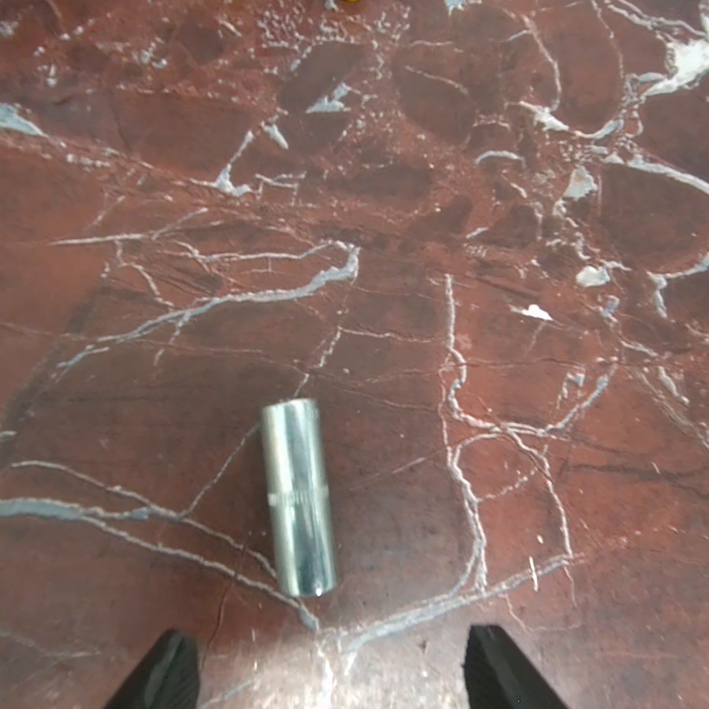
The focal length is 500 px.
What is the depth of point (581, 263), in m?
0.176
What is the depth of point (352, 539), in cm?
14.9
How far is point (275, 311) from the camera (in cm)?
15.2
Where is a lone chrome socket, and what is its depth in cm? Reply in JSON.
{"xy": [300, 498], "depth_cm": 13.2}
